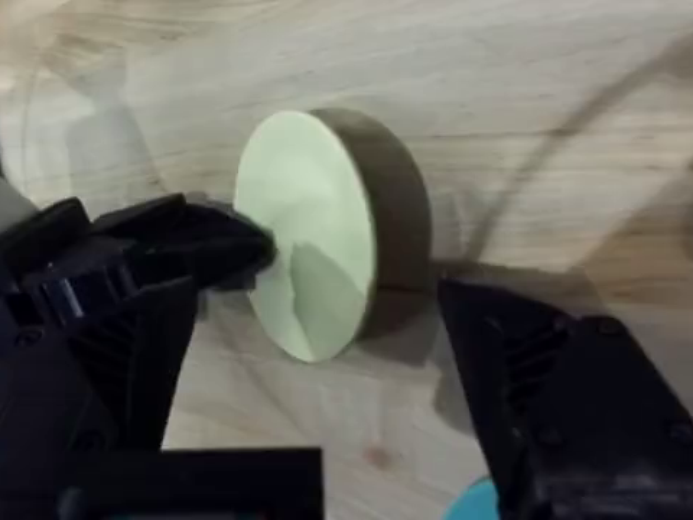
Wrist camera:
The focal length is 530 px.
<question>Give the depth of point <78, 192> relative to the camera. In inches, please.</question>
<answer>I'd say 14.7 inches.</answer>
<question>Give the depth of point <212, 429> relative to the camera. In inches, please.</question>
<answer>I'd say 12.8 inches.</answer>
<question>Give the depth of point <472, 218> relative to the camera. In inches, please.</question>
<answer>I'd say 8.7 inches.</answer>
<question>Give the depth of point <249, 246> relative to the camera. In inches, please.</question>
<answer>I'd say 10.0 inches.</answer>
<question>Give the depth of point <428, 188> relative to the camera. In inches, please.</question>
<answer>I'd say 9.0 inches.</answer>
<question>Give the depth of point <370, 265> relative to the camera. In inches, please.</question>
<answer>I'd say 8.1 inches.</answer>
